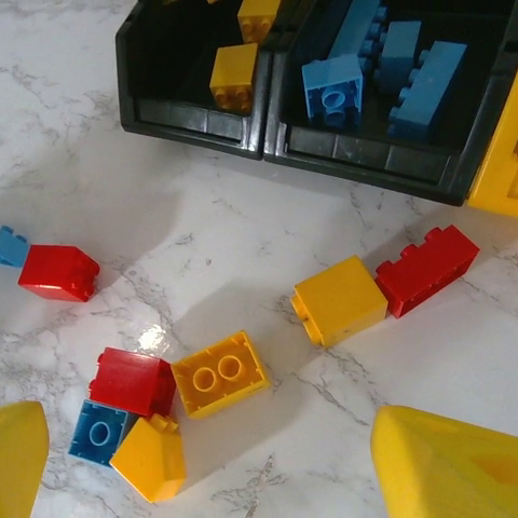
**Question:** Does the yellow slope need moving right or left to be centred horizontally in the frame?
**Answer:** right

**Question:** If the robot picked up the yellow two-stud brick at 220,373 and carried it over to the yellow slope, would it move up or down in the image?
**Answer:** down

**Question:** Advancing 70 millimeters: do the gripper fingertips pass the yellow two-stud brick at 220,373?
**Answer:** No

